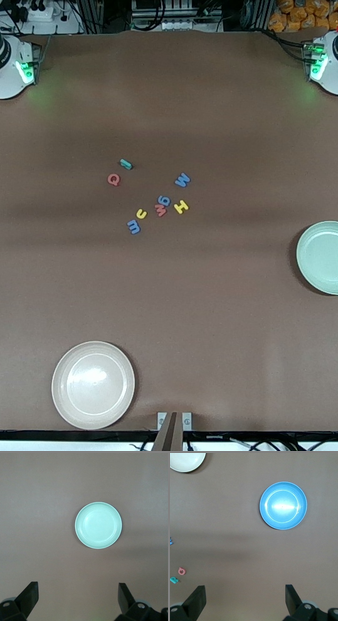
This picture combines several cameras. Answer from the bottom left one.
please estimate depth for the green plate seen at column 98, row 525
~59.8 centimeters
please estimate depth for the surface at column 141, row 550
~61.0 centimeters
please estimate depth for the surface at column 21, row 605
~11.5 centimeters
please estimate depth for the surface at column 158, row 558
~61.2 centimeters
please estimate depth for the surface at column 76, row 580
~64.6 centimeters
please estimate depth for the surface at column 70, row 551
~62.6 centimeters
